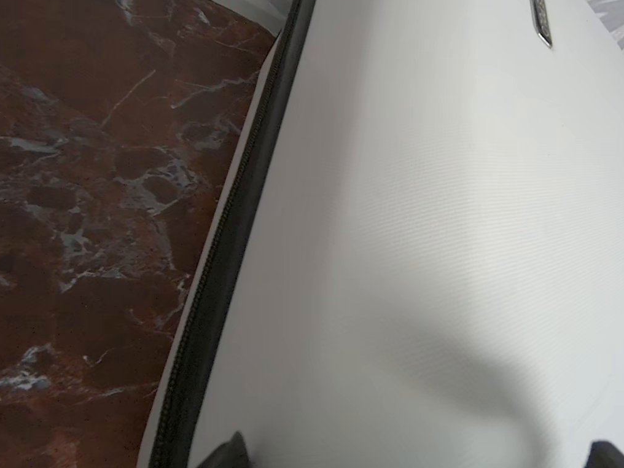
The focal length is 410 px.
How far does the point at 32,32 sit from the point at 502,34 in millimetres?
286

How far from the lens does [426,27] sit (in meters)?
0.138

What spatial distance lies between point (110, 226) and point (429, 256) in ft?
0.753

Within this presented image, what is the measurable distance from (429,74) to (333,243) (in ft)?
0.203

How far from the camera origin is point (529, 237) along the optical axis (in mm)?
117

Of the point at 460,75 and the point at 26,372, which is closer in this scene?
the point at 460,75

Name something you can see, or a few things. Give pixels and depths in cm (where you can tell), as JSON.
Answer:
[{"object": "black zipper band", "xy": [217, 272]}, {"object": "top shell", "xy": [466, 214], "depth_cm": 11.0}]

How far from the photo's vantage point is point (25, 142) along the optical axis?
0.919 ft

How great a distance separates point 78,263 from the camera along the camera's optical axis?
270 mm

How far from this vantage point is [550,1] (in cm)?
19.4

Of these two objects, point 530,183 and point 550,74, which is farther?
point 550,74

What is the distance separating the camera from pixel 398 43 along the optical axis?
0.446 ft

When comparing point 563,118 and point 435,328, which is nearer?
point 435,328

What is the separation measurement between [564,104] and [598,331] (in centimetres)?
9.6

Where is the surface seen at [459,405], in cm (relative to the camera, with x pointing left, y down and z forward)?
(-3.5, 3.8, 9.3)

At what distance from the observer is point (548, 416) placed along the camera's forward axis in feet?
0.322

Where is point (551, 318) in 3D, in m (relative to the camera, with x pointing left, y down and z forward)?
(-0.071, 0.024, 0.110)

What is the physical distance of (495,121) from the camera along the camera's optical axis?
0.418ft
